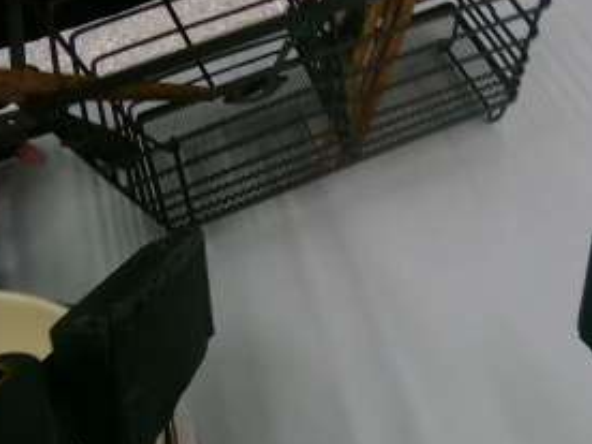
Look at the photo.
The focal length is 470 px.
Input: I wonder if point (530, 179) is further away from the camera than point (367, 438).
Output: Yes.
Input: Which has the lower depth value, point (76, 294) or point (421, 406)?
Output: Point (421, 406).
Input: Point (492, 206) closer than point (586, 376)?
Output: No.
Input: What's the distance between point (196, 402) and point (76, 294)? Round it.
Output: Around 9 centimeters.
